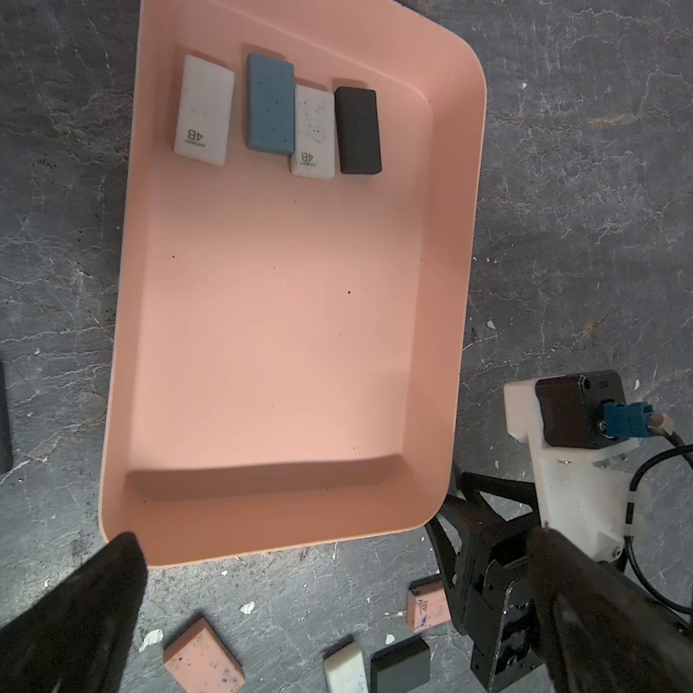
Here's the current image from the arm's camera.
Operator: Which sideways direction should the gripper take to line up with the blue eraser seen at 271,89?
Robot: left
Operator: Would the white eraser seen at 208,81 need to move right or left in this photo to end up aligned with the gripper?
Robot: right
